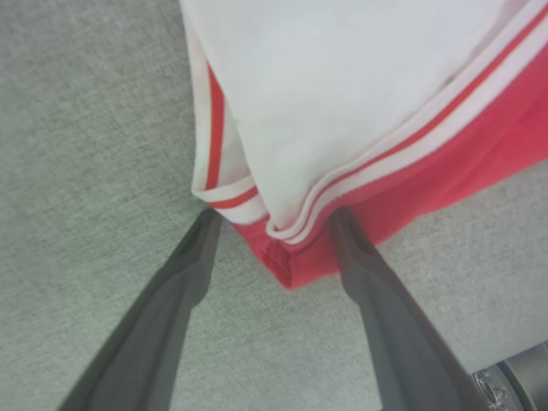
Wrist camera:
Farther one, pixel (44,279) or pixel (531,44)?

pixel (44,279)

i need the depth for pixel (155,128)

89 millimetres

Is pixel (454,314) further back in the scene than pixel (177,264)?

yes

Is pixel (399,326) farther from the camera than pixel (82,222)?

no

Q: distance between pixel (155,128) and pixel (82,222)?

43 millimetres

